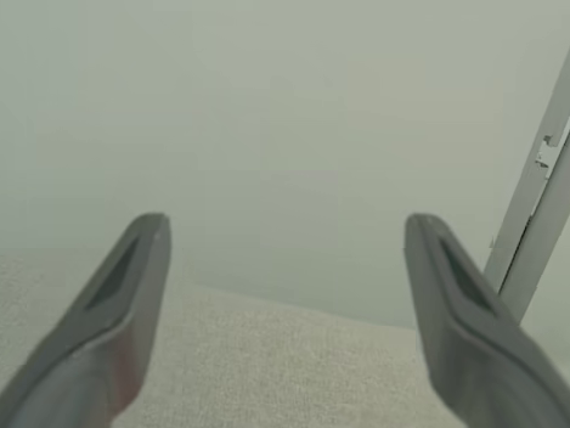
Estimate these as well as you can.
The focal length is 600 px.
(1) how much further is the point at <543, 34> than the point at <441, 241> from the cam
Measure in cm. Leave out the unit.
Solution: 55.8
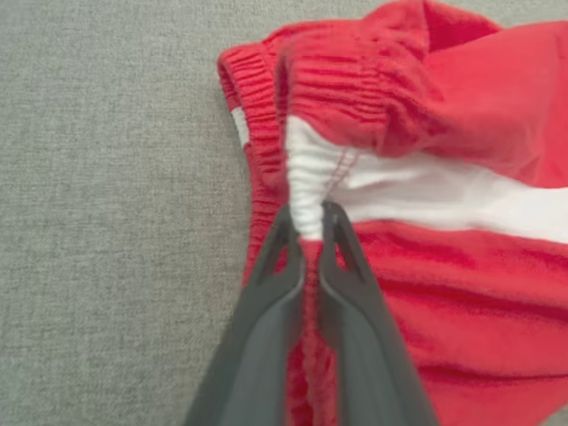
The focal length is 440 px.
(2) how much further is the point at <135, 227> than the point at <19, 412> from the cam
Measure in cm. Leave out the unit.
Solution: 3.1
